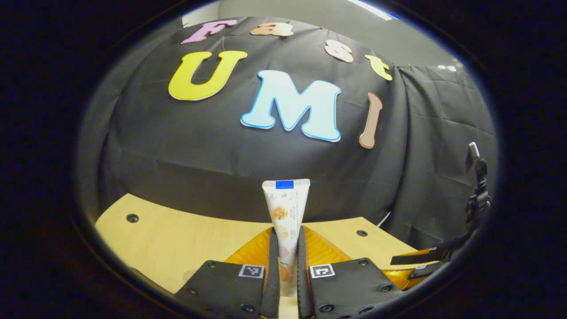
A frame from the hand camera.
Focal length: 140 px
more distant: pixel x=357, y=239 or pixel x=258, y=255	Pixel x=357, y=239
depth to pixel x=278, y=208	10.4 cm
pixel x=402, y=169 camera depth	71.5 cm
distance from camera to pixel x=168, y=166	42.5 cm
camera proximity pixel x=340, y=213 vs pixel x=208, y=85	Pixel x=208, y=85
